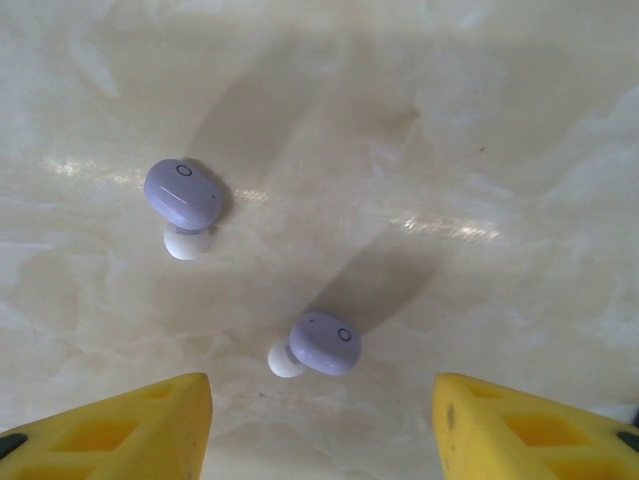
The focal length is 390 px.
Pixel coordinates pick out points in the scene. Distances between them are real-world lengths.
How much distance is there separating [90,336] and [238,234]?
5.9 cm

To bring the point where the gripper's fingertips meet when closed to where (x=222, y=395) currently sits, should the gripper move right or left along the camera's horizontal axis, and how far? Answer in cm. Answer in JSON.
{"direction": "left", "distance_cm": 3.3}

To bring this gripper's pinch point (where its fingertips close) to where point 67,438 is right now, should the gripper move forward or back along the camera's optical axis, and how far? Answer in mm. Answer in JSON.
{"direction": "back", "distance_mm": 29}

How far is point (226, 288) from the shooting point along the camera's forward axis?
0.398 ft

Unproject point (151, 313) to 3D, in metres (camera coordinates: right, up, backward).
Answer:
(-0.053, -0.022, -0.123)

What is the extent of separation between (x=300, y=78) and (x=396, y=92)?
0.027 m

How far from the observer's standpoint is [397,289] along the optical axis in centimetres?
12.1

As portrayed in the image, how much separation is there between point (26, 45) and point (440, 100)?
117mm

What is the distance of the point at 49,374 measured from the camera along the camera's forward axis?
0.418 ft

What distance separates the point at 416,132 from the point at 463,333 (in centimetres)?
6.4

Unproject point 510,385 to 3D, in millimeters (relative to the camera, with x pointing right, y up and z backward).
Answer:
(62, -46, -126)

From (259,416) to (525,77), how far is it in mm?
131

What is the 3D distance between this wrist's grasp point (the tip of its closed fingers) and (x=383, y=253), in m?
0.045

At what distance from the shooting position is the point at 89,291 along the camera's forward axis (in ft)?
0.400

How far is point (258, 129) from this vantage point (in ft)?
0.368

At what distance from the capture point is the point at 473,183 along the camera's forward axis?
0.376 ft

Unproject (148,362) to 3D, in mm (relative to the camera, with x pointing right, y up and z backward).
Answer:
(-55, -38, -126)

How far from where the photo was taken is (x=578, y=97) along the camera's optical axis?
0.360 ft

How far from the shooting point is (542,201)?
115mm

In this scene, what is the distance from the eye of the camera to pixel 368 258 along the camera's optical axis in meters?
0.119

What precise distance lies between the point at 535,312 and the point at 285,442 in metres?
0.092

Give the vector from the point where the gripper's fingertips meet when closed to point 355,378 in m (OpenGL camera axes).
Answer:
(0.011, -0.008, -0.033)
